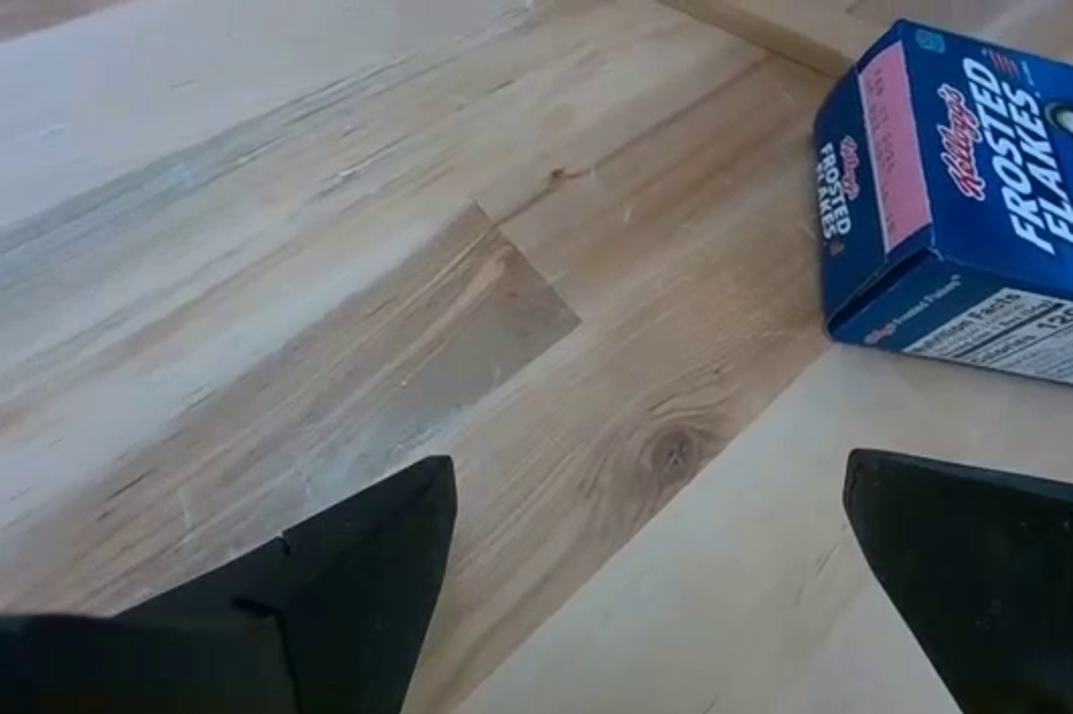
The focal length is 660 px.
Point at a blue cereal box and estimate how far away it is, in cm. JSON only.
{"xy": [1025, 179], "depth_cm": 15.0}
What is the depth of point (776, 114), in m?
0.201
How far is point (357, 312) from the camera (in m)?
0.145
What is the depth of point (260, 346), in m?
0.137
